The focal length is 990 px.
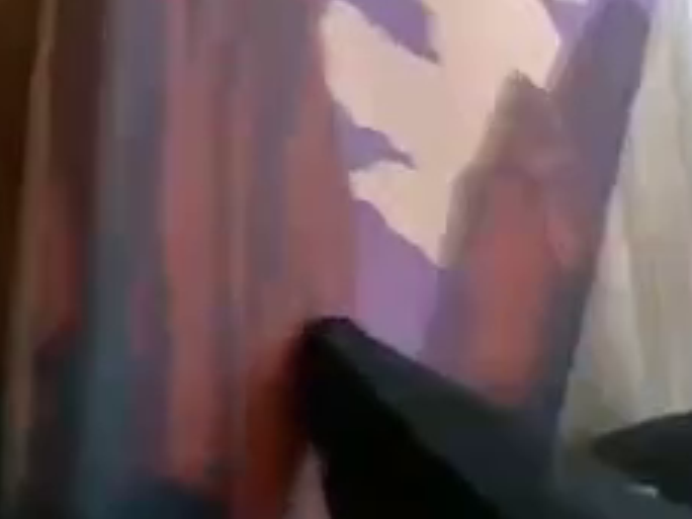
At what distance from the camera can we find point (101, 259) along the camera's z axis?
0.268 ft

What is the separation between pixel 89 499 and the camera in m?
0.08

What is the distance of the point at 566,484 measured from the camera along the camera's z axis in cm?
7.5

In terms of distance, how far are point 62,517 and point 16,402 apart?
0.034 feet

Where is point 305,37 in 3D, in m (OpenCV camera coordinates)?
(-0.005, -0.024, 0.108)

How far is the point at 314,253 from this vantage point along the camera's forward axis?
11.0 centimetres

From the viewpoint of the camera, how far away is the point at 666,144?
0.24 metres

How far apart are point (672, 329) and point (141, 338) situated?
0.20 meters

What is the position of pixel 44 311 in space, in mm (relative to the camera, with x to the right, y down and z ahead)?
(-26, 5, 82)

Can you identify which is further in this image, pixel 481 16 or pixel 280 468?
pixel 481 16

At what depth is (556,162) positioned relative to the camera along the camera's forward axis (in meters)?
0.17

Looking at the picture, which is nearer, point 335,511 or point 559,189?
point 335,511

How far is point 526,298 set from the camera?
169mm

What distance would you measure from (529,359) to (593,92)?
47 mm

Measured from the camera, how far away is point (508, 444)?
81mm

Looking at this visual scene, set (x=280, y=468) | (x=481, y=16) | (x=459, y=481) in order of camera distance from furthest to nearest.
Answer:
1. (x=481, y=16)
2. (x=280, y=468)
3. (x=459, y=481)

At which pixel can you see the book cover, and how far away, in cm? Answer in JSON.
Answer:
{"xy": [353, 107], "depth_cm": 12.2}
